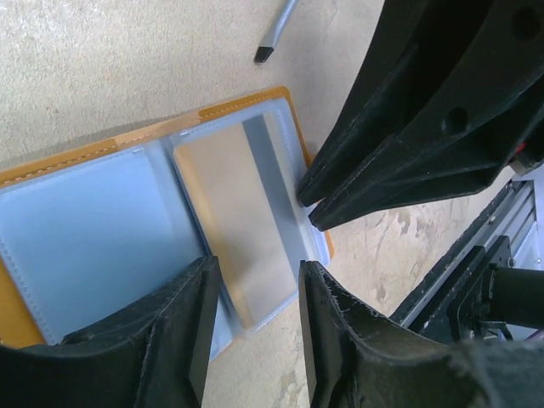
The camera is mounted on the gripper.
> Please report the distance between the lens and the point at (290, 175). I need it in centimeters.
About 17.6 cm.
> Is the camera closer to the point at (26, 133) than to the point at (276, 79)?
Yes.
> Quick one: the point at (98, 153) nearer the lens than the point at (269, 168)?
Yes.
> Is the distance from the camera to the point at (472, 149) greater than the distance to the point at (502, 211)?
No.
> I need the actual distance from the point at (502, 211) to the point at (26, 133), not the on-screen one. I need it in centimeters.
About 55.2 cm.
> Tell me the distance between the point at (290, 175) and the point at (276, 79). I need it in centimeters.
About 5.7 cm.
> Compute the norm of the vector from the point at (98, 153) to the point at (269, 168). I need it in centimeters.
About 7.2 cm.
